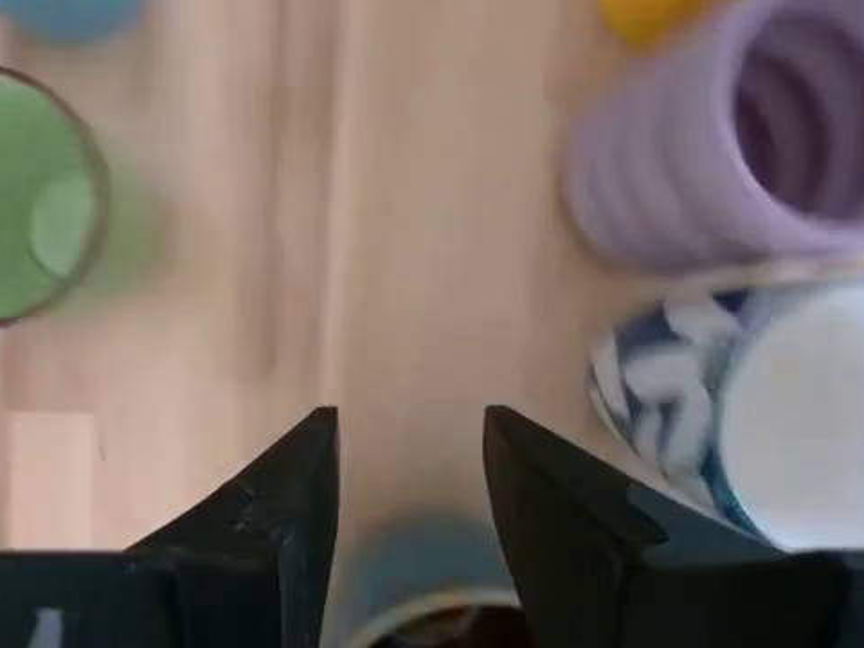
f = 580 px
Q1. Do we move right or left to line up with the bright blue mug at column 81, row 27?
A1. Left, judging by the image.

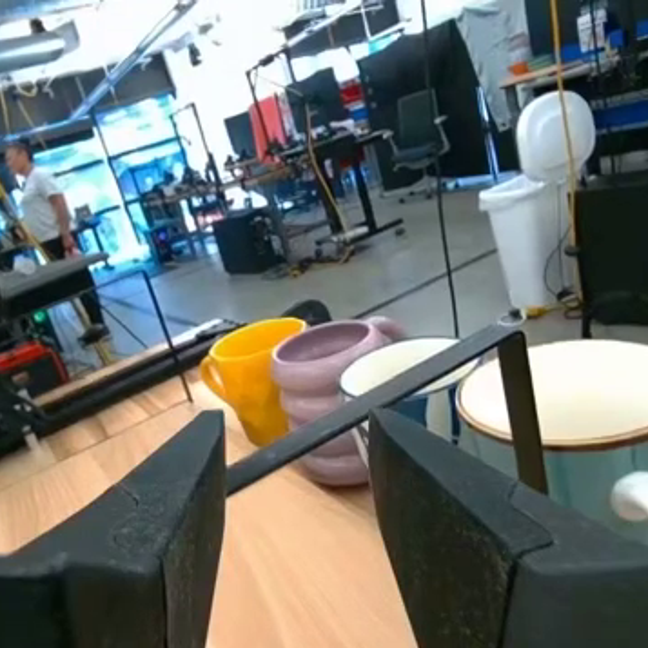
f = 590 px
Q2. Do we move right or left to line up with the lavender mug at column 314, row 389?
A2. Right, judging by the image.

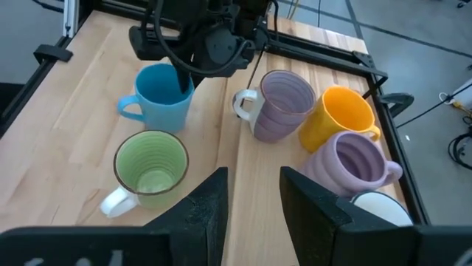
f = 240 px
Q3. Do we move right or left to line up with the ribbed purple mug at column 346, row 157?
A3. Right, judging by the image.

